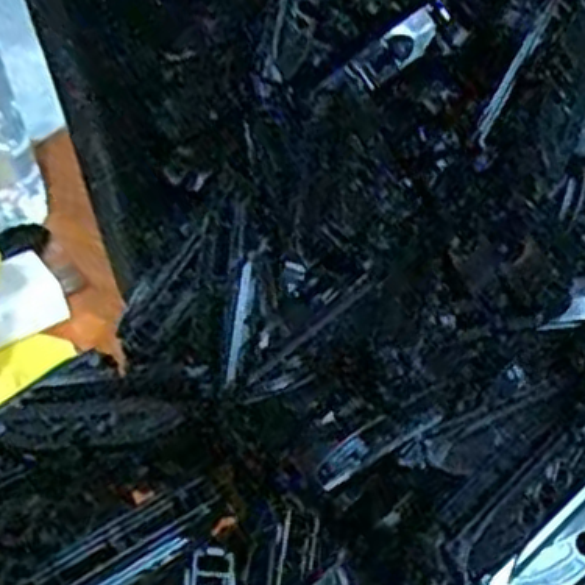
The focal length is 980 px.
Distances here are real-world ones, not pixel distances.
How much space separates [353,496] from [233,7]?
0.720ft

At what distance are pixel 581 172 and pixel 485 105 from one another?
0.159 ft

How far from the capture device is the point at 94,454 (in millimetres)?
361

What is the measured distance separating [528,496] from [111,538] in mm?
147

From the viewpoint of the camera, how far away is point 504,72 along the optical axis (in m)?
0.37

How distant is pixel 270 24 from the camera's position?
43.1cm

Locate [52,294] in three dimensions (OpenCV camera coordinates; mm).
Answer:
(-110, 1, 460)

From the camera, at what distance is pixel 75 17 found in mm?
385

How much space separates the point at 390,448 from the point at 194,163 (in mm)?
154

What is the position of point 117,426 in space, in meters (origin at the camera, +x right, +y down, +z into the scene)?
(-0.064, 0.049, 0.365)

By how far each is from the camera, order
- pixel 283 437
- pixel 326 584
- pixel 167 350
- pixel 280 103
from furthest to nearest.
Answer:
pixel 280 103, pixel 167 350, pixel 283 437, pixel 326 584

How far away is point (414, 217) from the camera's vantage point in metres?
0.37

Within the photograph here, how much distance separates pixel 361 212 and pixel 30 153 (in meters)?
0.23

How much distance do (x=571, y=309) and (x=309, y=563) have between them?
122 mm

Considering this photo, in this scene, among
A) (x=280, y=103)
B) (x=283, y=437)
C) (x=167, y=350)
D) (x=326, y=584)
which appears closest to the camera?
(x=326, y=584)

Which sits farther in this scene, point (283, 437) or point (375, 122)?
point (375, 122)

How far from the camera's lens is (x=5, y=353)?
1.475 ft

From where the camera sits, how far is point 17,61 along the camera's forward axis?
1.626ft

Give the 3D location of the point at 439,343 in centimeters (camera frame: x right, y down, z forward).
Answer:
(5.1, 1.8, 33.4)

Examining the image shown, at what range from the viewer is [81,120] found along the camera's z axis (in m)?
0.40

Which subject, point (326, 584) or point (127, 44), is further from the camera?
point (127, 44)

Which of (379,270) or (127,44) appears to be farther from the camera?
(127,44)

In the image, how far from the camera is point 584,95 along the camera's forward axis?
0.36 m
